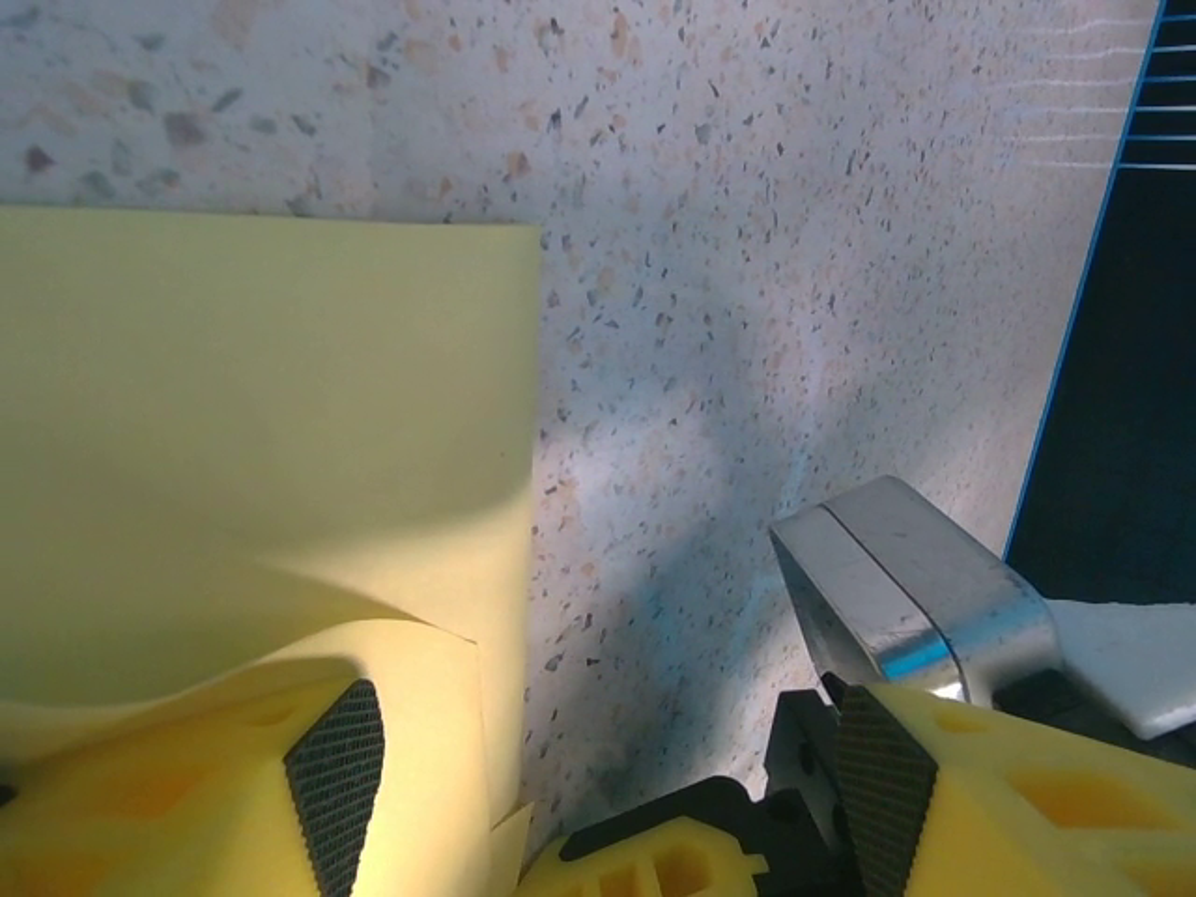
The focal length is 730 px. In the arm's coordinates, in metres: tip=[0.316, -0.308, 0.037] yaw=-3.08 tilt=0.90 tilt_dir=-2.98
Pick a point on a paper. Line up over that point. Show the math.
Paper: pixel (268, 419)
Going straight down, the gripper lands at: (476, 636)
Error right in the image ≈ -0.024 m
Error up in the image ≈ 0.041 m
Image right, in the arm's axes = (cos(yaw), sin(yaw)) = (cos(-3.08), sin(-3.08)) = (-0.998, -0.062)
Image up, in the arm's axes = (-sin(yaw), cos(yaw)) = (0.062, -0.998)
Move = error right × image right + error up × image up = -0.024 × (-0.998, -0.062) + 0.041 × (0.062, -0.998) = (0.026, -0.039) m
New position = tip + move = (0.316, -0.308) + (0.026, -0.039) = (0.342, -0.347) m
Length of the move = √(0.026² + (-0.039)²) = 0.047 m
Lined up to begin with (within 0.02 m)? 0.047 ≥ 0.02, so no
